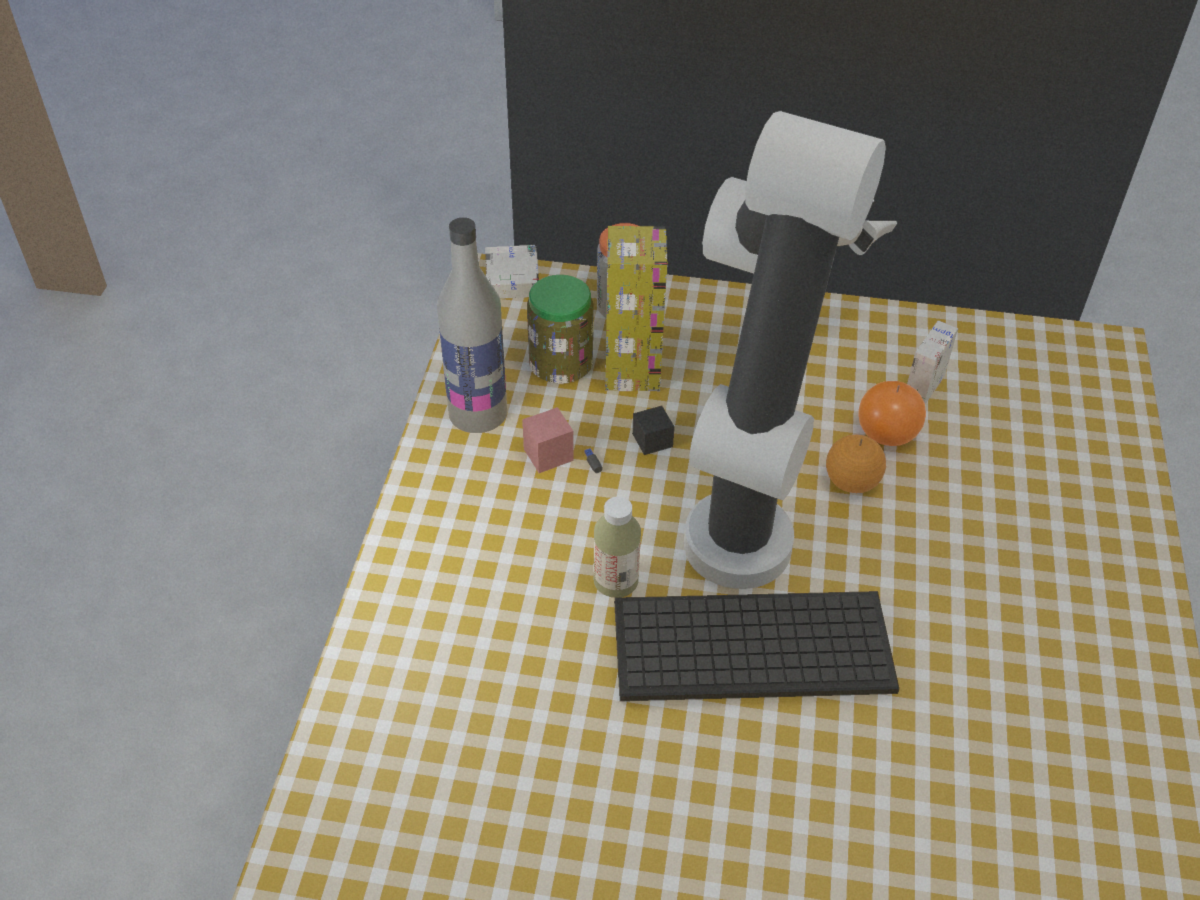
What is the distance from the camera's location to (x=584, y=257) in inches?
91.20

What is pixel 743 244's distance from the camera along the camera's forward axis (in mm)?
1473

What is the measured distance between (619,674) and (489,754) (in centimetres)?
16.4

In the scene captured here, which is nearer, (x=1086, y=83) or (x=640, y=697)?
(x=640, y=697)

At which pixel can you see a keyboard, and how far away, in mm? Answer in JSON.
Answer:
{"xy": [752, 646], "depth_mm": 1444}

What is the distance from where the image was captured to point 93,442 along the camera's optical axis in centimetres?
255.1

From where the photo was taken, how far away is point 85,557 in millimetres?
2361

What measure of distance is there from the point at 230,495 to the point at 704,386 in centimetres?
111.2

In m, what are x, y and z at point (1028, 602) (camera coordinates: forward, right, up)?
(1.508, 0.491, -0.175)

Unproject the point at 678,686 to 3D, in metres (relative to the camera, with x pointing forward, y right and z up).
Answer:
(1.412, 0.084, -0.253)

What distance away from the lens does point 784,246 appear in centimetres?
127.0

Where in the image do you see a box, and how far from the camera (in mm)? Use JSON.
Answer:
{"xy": [932, 359], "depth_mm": 1657}

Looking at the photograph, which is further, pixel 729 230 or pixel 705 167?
pixel 705 167

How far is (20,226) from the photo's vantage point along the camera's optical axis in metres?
2.723

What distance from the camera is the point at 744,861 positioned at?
1.293m

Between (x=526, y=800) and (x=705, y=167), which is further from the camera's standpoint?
(x=705, y=167)

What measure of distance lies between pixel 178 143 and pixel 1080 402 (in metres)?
2.342

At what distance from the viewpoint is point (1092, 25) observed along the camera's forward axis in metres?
1.858

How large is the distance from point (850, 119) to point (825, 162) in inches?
34.31
